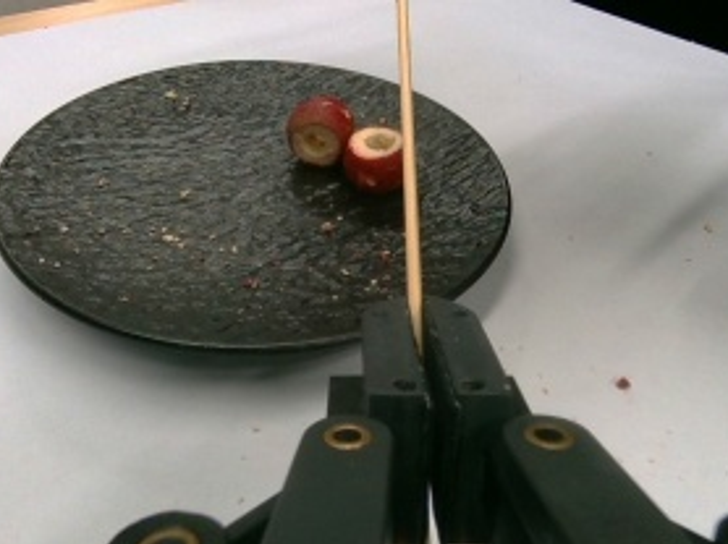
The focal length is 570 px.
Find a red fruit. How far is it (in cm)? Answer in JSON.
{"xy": [320, 124], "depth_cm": 25.0}
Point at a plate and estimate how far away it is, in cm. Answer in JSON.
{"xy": [210, 247], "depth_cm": 22.1}
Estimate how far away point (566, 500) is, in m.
0.06
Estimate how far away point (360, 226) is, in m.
0.24
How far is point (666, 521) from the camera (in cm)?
5.6
